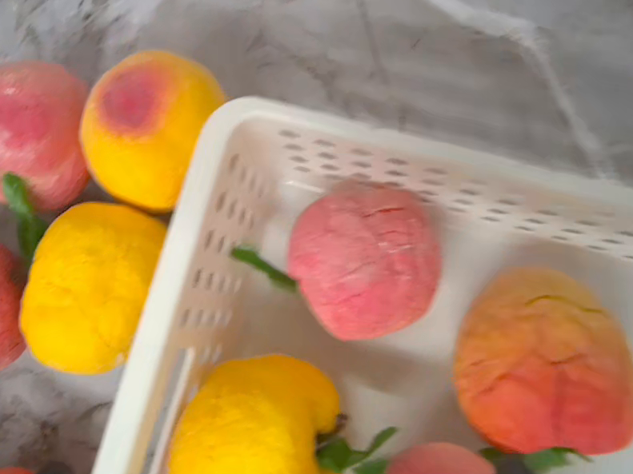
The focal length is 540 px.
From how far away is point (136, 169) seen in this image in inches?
9.03

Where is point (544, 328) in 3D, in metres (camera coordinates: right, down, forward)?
(0.083, 0.030, 0.209)

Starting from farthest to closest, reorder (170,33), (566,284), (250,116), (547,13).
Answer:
1. (170,33)
2. (547,13)
3. (566,284)
4. (250,116)

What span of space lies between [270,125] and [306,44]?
10.3cm

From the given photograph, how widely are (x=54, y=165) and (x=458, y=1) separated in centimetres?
22.1

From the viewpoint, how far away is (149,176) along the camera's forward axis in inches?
9.11

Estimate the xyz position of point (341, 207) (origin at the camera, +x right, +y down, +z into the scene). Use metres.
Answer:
(0.009, -0.012, 0.221)

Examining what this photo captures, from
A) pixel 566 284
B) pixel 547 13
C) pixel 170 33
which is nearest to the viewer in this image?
pixel 566 284

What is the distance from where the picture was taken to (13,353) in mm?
249

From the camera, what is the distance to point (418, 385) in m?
0.257

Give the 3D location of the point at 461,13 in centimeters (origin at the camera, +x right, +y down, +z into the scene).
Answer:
(7.6, -11.2, 28.3)

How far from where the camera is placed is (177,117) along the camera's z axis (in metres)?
0.228

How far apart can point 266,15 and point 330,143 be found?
0.123 m

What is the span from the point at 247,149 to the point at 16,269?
0.414 feet

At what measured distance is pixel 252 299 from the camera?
27.4 cm

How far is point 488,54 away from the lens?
279mm

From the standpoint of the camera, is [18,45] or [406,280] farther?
[18,45]

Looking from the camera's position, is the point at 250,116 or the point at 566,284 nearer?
the point at 250,116

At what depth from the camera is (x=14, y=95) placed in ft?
0.760

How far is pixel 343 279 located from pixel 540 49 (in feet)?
0.527

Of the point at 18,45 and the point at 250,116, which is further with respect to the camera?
the point at 18,45

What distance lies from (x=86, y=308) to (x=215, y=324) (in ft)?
0.181

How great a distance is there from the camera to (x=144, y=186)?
0.234m
